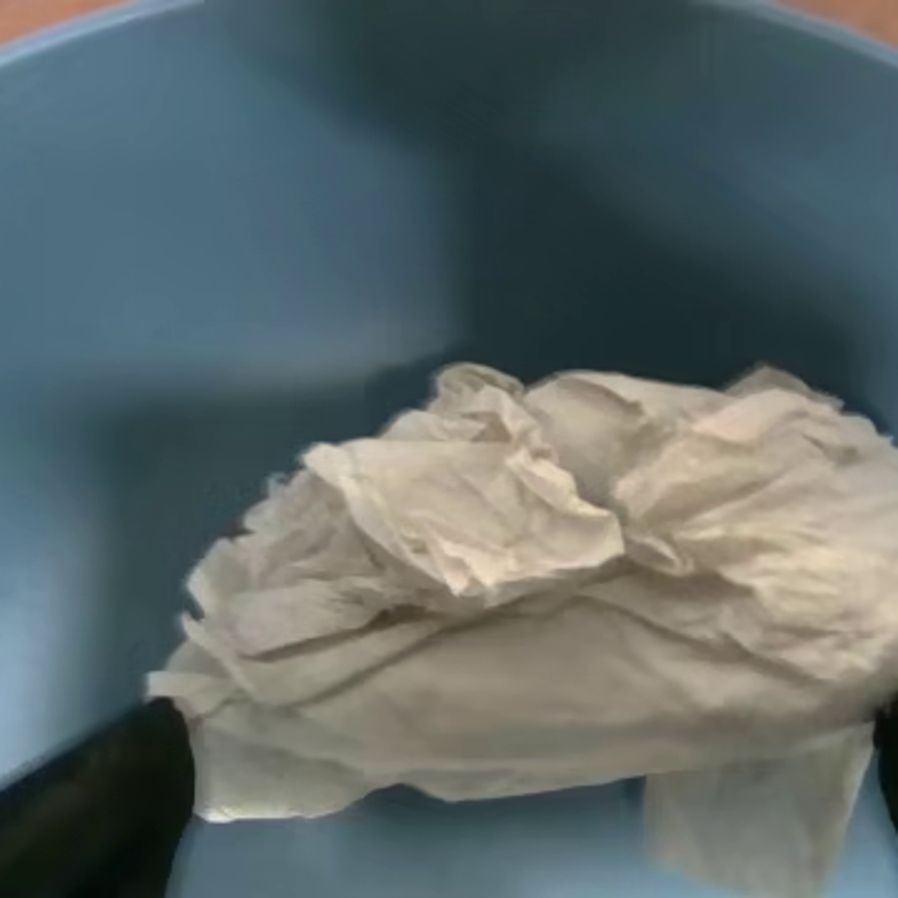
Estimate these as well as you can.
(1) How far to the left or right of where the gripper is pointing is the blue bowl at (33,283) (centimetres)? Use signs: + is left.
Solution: +5.4
